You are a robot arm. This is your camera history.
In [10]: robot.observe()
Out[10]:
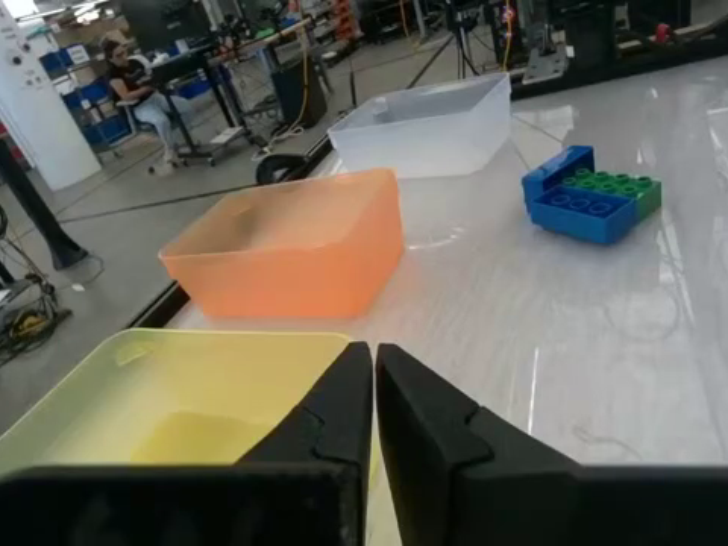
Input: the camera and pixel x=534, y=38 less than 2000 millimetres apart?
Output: yes
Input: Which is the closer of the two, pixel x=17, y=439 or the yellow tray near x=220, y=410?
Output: pixel x=17, y=439
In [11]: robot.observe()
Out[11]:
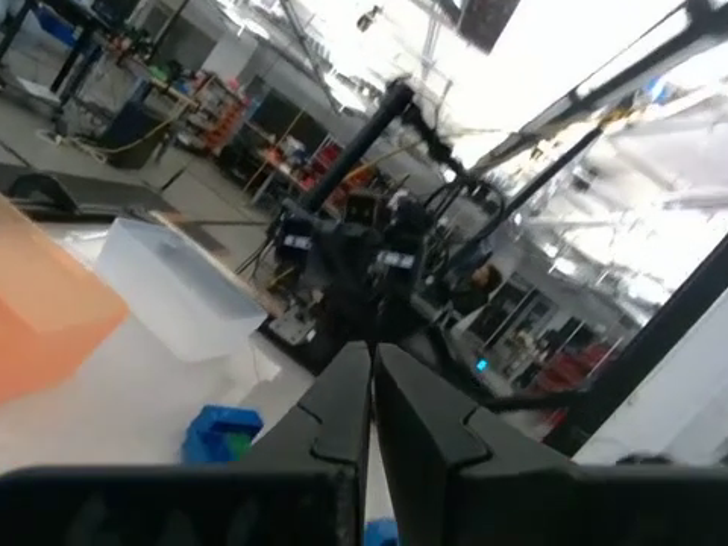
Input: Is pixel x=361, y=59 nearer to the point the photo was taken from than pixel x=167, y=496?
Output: no
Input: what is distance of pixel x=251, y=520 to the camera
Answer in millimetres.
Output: 35 millimetres
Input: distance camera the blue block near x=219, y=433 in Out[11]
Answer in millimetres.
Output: 371 millimetres
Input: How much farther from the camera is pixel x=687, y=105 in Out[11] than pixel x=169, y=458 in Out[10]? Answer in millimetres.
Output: 2920 millimetres
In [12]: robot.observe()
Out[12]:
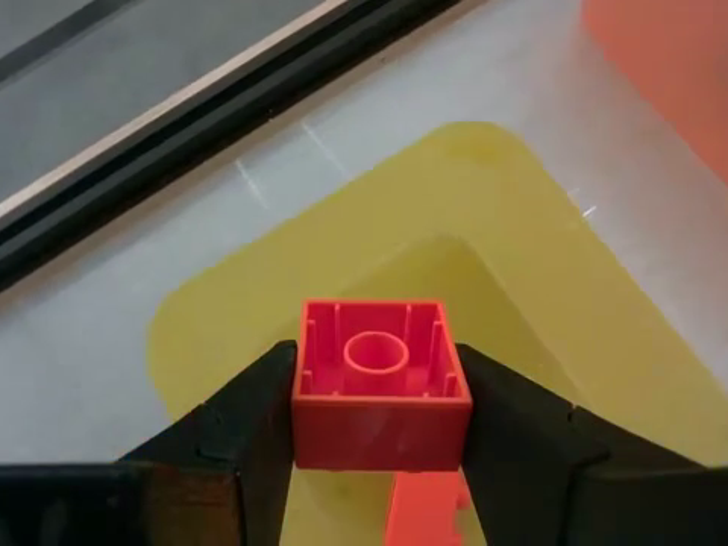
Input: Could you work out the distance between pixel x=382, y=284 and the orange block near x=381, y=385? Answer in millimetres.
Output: 76 millimetres
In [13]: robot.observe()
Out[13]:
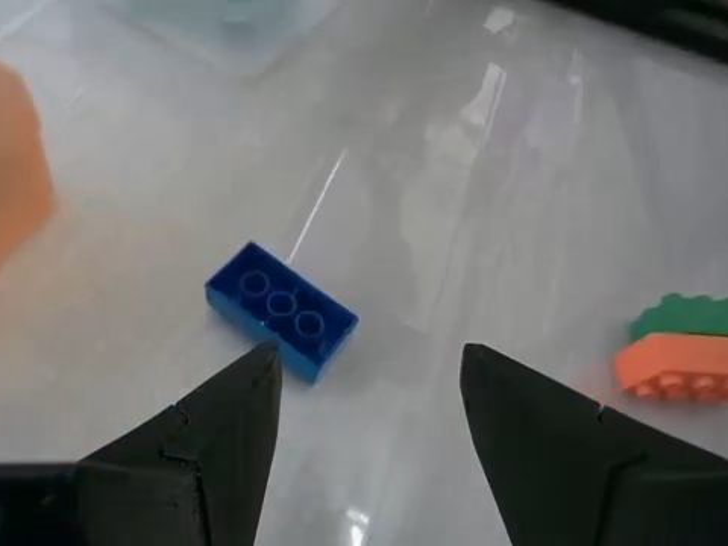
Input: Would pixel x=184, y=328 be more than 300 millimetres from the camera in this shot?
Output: no
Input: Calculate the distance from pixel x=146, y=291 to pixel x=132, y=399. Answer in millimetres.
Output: 53 millimetres
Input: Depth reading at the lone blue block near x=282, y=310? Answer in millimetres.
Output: 223 millimetres
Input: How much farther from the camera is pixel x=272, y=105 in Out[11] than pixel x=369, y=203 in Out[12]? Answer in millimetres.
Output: 4390 millimetres
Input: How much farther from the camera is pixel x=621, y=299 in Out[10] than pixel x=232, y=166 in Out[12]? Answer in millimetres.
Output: 42 millimetres
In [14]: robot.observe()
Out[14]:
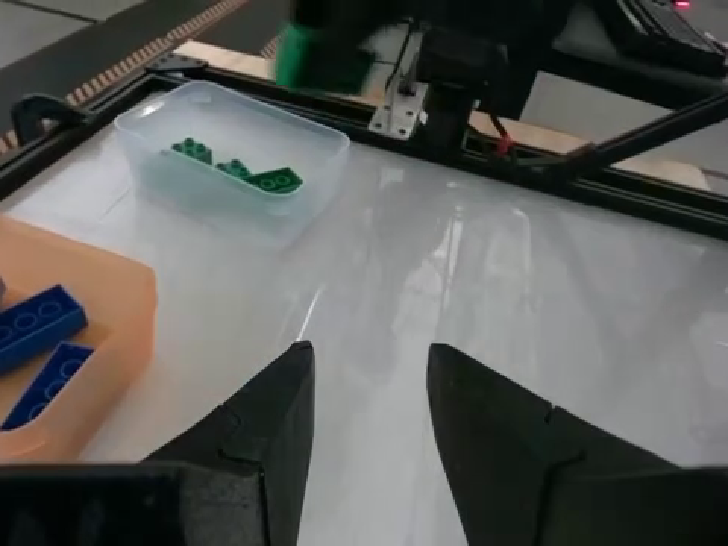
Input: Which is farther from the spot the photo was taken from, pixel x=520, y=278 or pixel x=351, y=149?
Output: pixel x=351, y=149
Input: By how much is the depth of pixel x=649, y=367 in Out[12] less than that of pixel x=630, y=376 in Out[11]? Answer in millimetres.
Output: 525 millimetres
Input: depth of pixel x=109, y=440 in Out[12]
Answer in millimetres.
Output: 196 millimetres
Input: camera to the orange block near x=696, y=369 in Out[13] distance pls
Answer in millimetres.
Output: 232 millimetres
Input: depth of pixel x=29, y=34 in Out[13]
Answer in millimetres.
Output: 302 millimetres
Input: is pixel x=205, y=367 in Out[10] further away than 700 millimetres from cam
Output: no
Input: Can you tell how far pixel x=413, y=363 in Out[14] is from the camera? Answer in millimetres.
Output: 368 millimetres
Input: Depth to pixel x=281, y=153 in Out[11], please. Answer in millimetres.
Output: 4603 millimetres
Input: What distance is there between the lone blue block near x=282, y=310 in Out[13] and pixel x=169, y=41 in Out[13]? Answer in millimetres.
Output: 219 millimetres
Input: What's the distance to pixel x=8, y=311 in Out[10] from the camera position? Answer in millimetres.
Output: 2361 millimetres
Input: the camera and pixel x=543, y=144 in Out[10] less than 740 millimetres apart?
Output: yes
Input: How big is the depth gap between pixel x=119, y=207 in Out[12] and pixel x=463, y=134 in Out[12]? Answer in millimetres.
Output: 63 millimetres
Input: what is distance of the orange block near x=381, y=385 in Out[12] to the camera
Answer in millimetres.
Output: 94 millimetres
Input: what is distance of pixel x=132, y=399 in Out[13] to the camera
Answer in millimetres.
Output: 205 millimetres
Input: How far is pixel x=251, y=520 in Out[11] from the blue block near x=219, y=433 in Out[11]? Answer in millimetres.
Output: 367 millimetres
